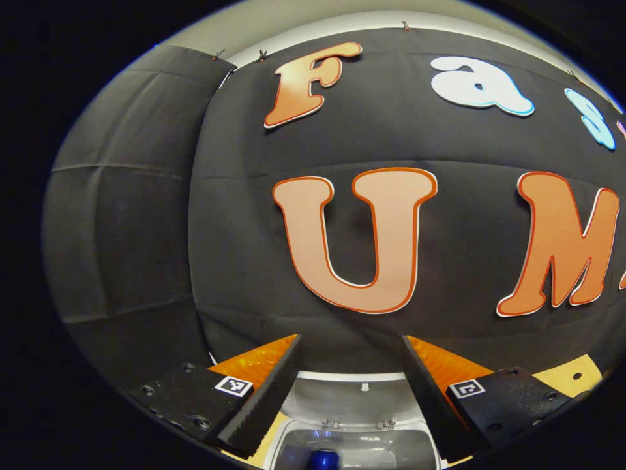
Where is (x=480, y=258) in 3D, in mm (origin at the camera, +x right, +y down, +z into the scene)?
(257, 41, 244)

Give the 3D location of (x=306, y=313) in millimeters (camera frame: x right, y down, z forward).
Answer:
(-20, 187, 416)

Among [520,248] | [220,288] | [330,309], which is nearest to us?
[520,248]

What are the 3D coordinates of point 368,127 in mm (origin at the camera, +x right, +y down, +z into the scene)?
(86, -209, 303)

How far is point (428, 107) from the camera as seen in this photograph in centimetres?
25.3

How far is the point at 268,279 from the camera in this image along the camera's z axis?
44.5 cm

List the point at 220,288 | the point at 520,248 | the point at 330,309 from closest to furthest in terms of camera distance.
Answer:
the point at 520,248
the point at 330,309
the point at 220,288

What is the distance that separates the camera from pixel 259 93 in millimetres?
418

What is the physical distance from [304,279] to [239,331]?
1.005 ft

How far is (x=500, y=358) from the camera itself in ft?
0.74

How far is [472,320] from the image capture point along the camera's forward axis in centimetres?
25.9

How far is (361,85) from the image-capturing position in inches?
11.72

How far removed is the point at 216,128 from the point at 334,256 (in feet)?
1.78

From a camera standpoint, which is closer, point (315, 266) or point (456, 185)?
point (456, 185)

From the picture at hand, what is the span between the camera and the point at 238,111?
45.9 centimetres

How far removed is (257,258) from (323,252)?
164 millimetres

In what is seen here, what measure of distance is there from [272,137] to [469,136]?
385 millimetres

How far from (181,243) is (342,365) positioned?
571mm

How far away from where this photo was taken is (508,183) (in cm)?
20.7

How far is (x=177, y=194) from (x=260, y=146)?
318 mm

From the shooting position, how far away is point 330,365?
410 millimetres

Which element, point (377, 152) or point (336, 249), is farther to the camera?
point (336, 249)

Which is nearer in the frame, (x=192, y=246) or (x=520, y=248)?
(x=520, y=248)
